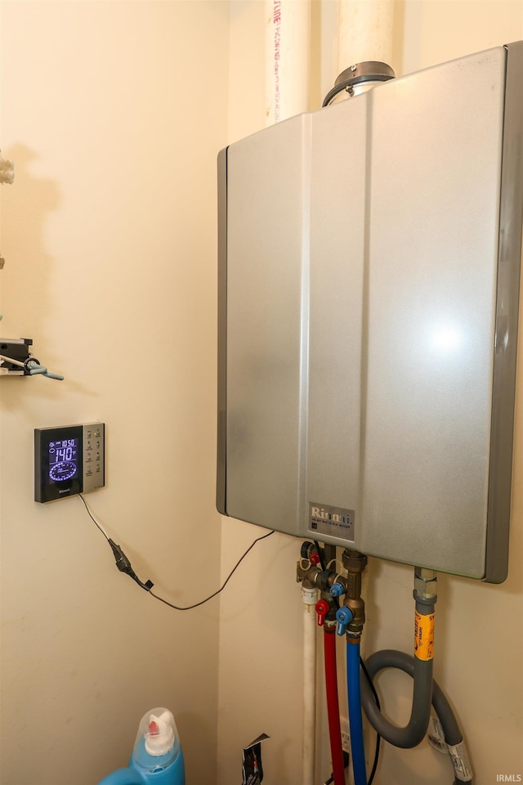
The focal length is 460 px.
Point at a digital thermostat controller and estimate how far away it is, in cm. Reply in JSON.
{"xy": [68, 460], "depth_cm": 73.4}
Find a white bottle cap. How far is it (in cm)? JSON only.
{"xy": [160, 733], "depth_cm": 71.4}
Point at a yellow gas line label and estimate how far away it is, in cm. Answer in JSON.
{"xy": [424, 636], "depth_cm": 67.1}
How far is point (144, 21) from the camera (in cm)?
83.3
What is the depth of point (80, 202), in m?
0.749
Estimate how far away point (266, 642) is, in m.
1.008
